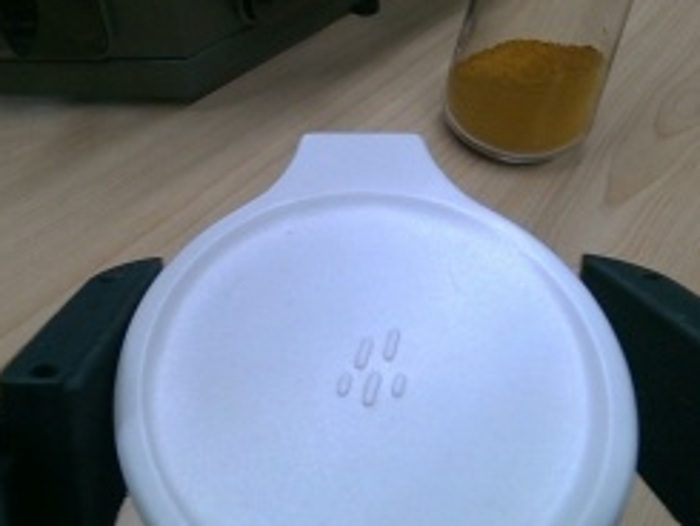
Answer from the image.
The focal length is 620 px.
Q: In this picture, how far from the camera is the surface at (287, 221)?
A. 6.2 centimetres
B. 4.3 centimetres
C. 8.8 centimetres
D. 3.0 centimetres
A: C
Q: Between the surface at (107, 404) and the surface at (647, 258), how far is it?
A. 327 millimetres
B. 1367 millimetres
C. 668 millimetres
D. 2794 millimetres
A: A
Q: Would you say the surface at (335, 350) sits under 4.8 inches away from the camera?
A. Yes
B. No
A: A
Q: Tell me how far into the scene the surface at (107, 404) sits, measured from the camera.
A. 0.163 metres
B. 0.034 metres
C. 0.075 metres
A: C
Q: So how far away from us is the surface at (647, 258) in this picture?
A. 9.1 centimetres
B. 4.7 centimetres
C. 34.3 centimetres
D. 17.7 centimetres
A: C
